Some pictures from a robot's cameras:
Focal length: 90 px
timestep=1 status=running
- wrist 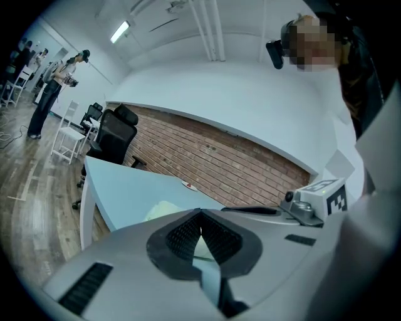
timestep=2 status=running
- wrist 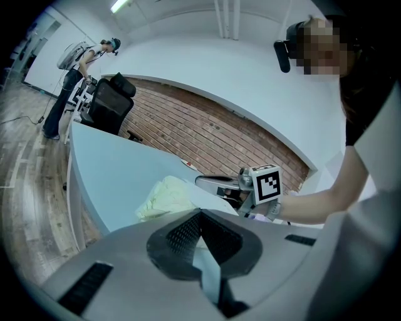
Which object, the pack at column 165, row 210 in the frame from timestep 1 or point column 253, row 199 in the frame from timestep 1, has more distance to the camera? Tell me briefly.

Point column 253, row 199 in the frame from timestep 1 is more distant.

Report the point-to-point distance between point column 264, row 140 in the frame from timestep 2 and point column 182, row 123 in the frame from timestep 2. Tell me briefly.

I get 83.4cm.

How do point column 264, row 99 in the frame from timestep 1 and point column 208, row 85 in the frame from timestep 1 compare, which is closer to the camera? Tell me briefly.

Looks like point column 264, row 99 in the frame from timestep 1.

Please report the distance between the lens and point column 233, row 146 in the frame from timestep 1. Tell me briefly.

Close to 92.4cm.

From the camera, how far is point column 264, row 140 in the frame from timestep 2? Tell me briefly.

I'd say 78.6cm.

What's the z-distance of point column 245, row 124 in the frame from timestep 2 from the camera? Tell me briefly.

82.5cm.

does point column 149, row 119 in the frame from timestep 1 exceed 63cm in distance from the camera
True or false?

True

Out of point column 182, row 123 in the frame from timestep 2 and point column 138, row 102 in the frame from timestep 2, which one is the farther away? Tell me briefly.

Point column 138, row 102 in the frame from timestep 2 is further.

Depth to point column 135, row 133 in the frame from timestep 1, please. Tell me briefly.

Roughly 115.3cm from the viewpoint.

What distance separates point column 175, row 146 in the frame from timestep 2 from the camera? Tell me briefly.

I'd estimate 93.1cm.

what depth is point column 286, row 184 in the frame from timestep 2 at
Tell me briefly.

It's 72.0cm away.

